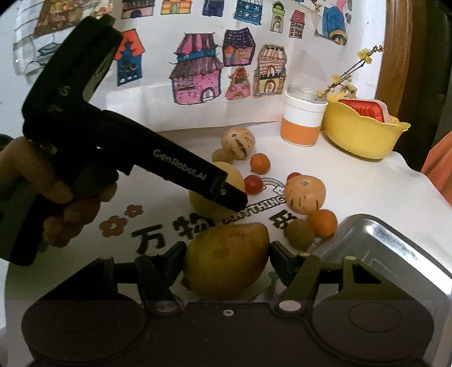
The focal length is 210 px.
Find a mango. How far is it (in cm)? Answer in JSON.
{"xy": [226, 260], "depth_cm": 11.5}
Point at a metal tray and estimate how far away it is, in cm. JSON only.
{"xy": [390, 248], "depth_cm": 18.7}
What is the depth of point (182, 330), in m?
0.04
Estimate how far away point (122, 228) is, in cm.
19.6
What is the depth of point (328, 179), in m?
0.30
